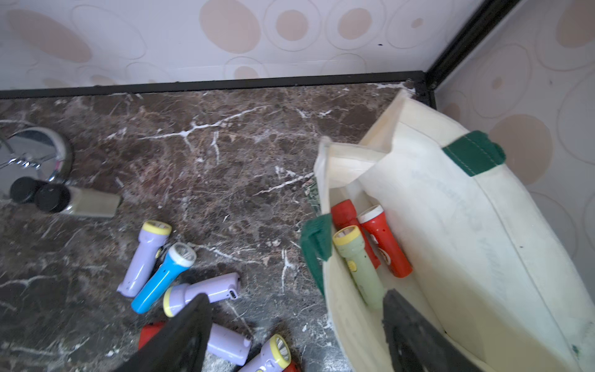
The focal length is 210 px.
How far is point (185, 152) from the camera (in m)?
0.438
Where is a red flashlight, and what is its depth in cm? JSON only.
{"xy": [372, 219], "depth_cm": 35.5}
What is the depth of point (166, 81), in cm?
48.9
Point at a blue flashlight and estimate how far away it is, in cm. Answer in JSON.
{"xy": [180, 257], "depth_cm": 35.6}
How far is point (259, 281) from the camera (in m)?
0.388
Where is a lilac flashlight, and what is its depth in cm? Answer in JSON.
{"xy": [156, 230], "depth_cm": 36.8}
